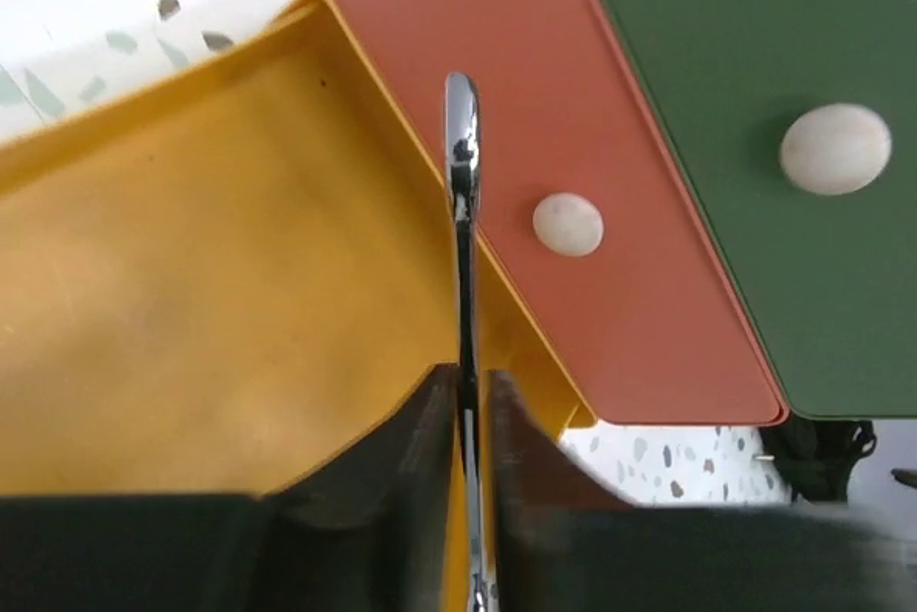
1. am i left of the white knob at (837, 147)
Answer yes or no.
Yes
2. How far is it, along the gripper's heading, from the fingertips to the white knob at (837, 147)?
Close to 0.027 metres.
